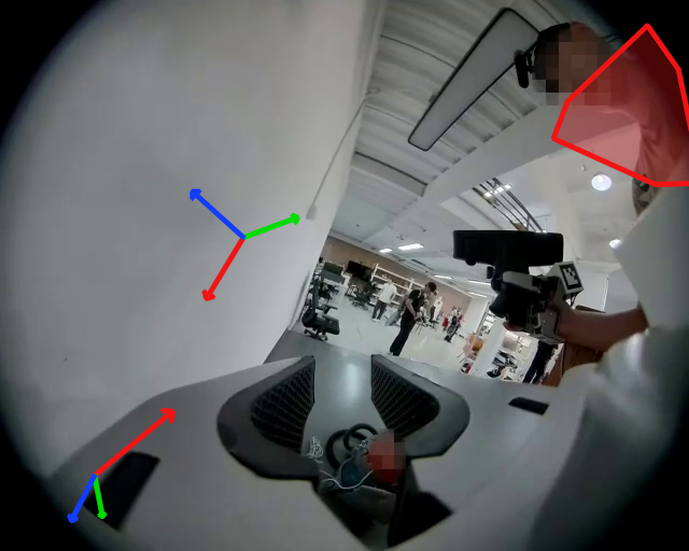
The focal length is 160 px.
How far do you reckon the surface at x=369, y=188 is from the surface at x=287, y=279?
about 2.445 m
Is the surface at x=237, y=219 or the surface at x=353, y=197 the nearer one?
the surface at x=237, y=219
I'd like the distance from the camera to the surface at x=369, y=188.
about 2.739 m
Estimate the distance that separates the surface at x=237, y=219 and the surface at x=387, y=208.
about 3.475 m
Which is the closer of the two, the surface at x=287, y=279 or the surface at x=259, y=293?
the surface at x=259, y=293
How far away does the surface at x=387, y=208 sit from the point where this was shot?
about 3.303 m
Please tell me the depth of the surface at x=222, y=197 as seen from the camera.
about 0.271 m
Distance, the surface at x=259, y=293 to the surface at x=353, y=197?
about 3.317 m
